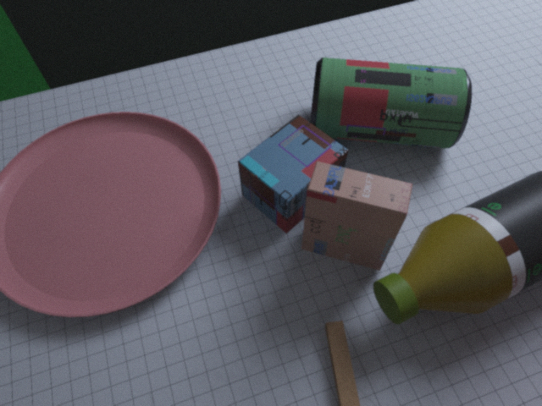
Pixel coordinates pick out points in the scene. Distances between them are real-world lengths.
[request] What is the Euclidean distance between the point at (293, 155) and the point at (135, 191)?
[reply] about 13.7 cm
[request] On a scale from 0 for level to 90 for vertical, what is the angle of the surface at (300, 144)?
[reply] about 0 degrees
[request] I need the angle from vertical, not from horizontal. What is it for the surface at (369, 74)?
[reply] about 85 degrees
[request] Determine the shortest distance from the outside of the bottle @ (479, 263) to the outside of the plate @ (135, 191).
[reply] about 12.3 cm
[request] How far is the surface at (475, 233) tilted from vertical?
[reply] about 79 degrees
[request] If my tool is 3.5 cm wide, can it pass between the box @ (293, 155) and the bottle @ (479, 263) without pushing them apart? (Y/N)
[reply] Y
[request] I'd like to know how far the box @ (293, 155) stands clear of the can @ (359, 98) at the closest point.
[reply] about 1.0 cm
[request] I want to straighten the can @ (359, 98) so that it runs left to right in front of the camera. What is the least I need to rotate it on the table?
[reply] about 8 degrees
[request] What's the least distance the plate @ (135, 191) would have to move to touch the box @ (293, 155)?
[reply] about 1.6 cm
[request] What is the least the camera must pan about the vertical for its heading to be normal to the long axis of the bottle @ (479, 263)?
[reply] about 26 degrees
